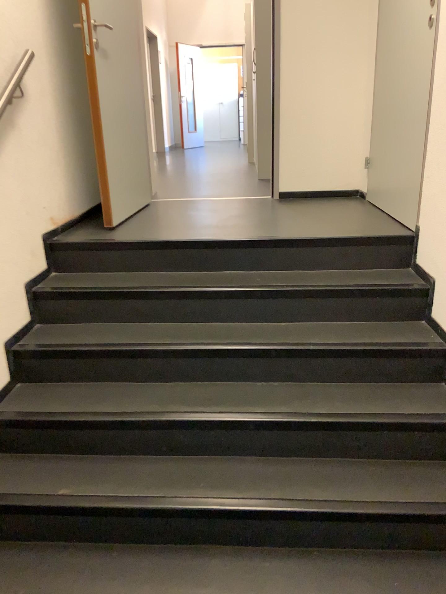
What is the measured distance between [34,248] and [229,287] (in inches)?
37.8

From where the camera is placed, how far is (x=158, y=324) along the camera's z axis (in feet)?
7.38

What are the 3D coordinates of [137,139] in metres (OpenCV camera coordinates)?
(-0.52, -0.92, 3.00)

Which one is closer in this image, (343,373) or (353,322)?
(343,373)

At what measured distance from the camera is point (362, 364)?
205cm

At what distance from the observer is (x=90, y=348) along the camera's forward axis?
6.97 feet

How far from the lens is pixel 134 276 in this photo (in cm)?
239

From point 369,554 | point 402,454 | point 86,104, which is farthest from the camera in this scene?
point 86,104

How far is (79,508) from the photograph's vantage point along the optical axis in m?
1.72

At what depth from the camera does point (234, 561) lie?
64.6 inches

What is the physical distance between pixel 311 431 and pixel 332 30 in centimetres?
266

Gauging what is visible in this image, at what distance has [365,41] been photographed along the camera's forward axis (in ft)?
10.6

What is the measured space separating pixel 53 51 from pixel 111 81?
331 millimetres

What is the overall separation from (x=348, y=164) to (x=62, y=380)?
2434 millimetres

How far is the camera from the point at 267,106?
176 inches

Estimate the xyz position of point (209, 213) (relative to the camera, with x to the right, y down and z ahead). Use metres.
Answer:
(-0.08, -0.48, 3.11)

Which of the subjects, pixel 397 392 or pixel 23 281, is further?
pixel 23 281

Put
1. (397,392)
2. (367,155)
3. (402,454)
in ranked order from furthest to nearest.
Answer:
(367,155), (397,392), (402,454)

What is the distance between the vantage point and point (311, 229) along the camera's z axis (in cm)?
269

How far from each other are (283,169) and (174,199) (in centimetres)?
80

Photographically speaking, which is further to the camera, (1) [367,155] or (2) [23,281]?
(1) [367,155]

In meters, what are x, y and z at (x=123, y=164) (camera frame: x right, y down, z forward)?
(-0.59, -0.75, 2.93)

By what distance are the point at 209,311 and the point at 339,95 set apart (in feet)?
6.44
